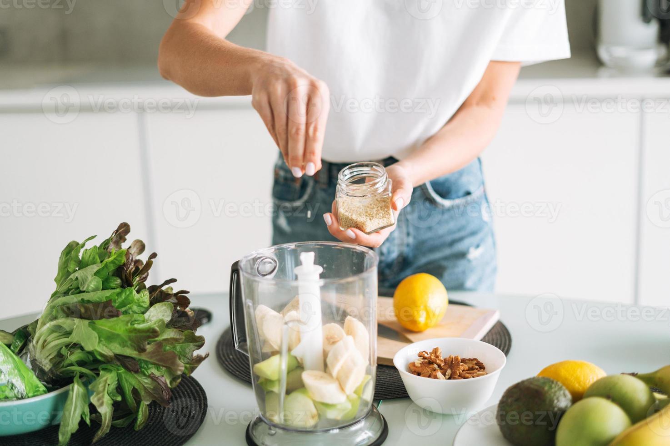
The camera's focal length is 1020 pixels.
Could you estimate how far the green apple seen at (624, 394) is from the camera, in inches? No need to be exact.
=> 40 in
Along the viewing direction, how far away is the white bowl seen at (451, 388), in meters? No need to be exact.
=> 1.16 m
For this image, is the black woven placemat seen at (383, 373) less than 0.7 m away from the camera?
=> No
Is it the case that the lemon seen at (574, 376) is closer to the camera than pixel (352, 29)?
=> Yes
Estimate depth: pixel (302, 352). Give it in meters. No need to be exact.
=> 1.09 m
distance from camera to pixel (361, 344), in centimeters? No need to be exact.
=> 111 cm
